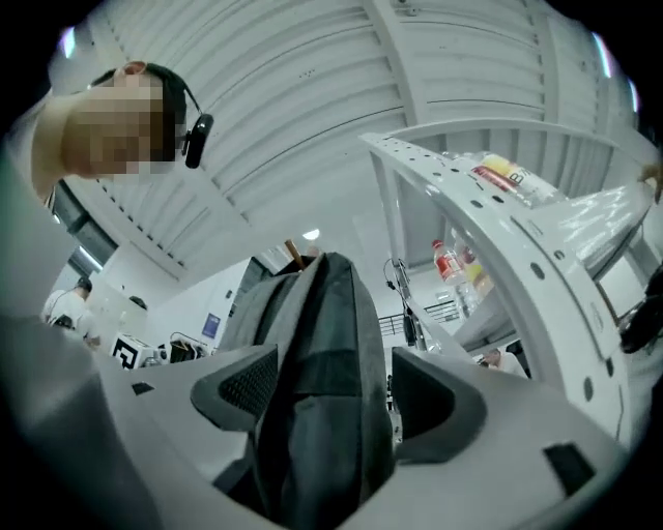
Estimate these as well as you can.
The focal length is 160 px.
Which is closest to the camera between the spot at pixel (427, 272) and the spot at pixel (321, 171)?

That would be the spot at pixel (427, 272).

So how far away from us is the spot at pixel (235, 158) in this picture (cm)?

I'd say 108.1 centimetres.

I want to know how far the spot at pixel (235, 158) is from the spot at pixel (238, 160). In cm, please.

Somewhere around 3.5 centimetres.

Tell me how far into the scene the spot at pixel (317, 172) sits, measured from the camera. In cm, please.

Close to 123.6 centimetres.

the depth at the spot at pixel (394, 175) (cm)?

The camera is 39.3 centimetres from the spot at pixel (394, 175).

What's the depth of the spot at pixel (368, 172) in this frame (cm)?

125.0 centimetres from the camera.

